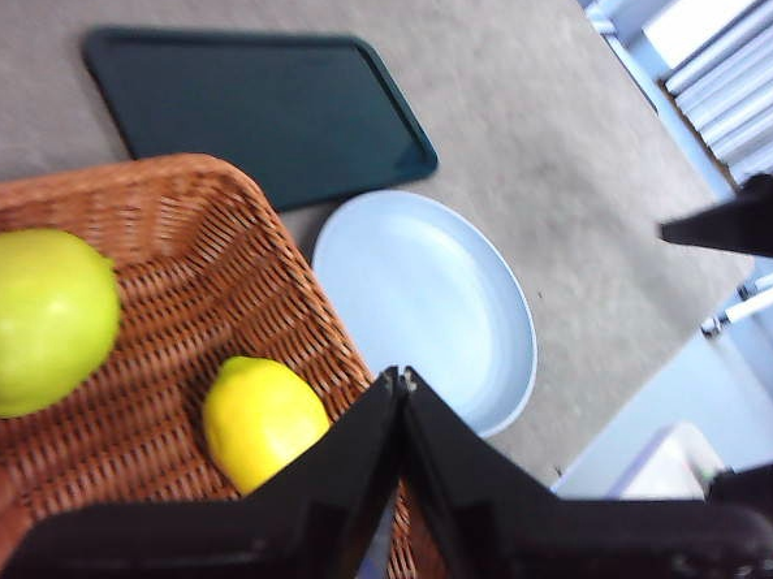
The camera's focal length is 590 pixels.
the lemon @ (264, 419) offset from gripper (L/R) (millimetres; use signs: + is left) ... 65
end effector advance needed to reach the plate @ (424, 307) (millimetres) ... 313
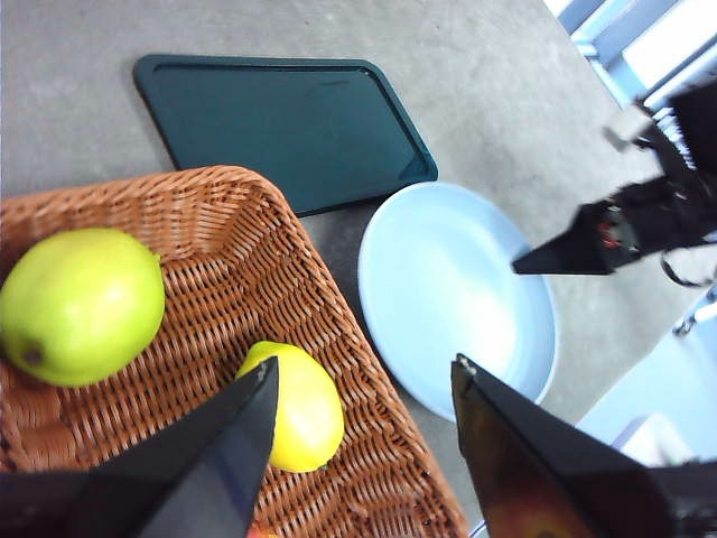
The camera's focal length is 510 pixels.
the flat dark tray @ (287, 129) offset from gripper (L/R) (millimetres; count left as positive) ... 73
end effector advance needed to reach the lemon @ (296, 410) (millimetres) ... 121
